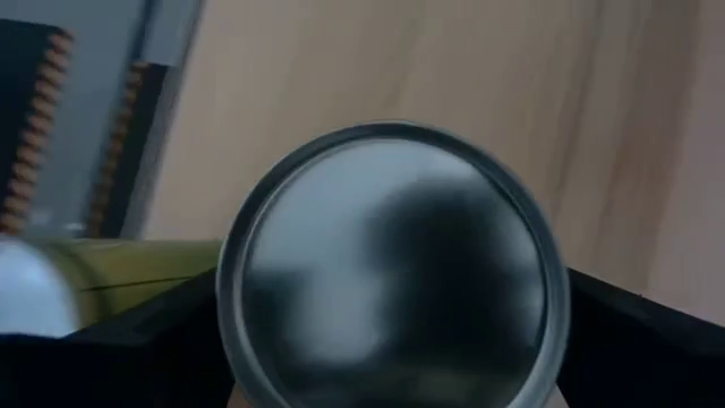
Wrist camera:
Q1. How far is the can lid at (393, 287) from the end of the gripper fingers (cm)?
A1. Around 3.9 cm

